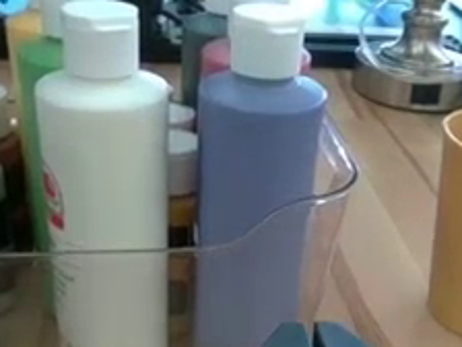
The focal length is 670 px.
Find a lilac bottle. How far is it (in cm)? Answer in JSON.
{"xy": [260, 102], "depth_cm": 24.3}
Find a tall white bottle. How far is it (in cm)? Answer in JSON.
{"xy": [102, 102], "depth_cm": 22.9}
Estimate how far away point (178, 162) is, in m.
0.28
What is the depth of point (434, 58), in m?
0.65
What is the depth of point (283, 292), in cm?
28.0
